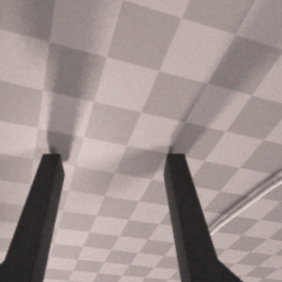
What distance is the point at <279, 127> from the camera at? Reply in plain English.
As far as I can tell, the point at <279, 127> is 5.2 in from the camera.
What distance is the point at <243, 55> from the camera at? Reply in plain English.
As far as I can tell, the point at <243, 55> is 4.0 in from the camera.
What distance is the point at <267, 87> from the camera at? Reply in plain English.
As far as I can tell, the point at <267, 87> is 4.5 in from the camera.
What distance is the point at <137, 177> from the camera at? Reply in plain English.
As far as I can tell, the point at <137, 177> is 5.9 in from the camera.
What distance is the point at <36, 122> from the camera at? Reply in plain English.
As far as I can tell, the point at <36, 122> is 4.5 in from the camera.
